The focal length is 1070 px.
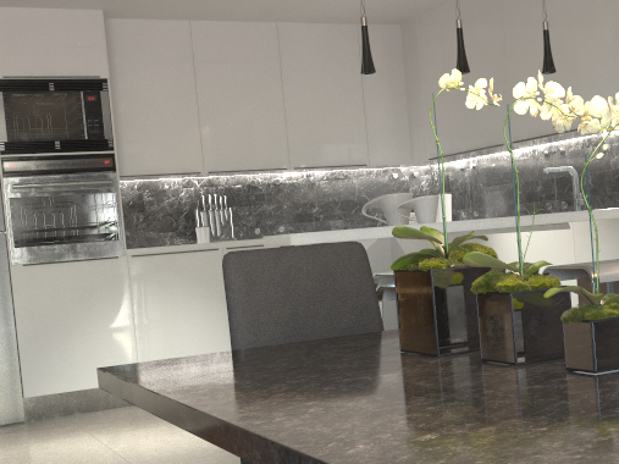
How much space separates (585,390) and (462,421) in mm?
220

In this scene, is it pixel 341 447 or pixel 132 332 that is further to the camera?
pixel 132 332

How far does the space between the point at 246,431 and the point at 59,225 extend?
5800mm

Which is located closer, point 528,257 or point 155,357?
point 528,257

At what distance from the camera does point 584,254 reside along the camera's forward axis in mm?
5484

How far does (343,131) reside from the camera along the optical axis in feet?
25.8

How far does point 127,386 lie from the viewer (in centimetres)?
193

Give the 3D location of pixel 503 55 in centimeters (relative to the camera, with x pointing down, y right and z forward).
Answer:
(-112, 122, 674)

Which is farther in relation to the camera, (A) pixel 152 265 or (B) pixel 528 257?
(A) pixel 152 265

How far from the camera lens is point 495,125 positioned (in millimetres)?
6901

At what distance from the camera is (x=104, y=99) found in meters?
7.03

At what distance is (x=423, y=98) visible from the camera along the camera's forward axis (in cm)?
781

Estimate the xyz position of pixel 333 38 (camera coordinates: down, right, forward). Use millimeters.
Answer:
(-1389, 188, 7868)

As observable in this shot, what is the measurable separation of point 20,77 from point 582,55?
3366mm

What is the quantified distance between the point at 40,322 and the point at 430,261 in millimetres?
5351

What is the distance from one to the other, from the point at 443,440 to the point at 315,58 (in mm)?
6863

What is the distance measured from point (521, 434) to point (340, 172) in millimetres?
7147

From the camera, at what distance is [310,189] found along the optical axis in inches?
320

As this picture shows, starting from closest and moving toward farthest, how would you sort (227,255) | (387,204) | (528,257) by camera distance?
(227,255), (387,204), (528,257)

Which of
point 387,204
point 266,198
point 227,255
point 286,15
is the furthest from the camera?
point 266,198

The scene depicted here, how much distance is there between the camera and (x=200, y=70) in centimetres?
751

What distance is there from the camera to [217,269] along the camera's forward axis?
724 cm

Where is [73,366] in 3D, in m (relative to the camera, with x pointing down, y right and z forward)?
(0.84, -1.44, 6.90)
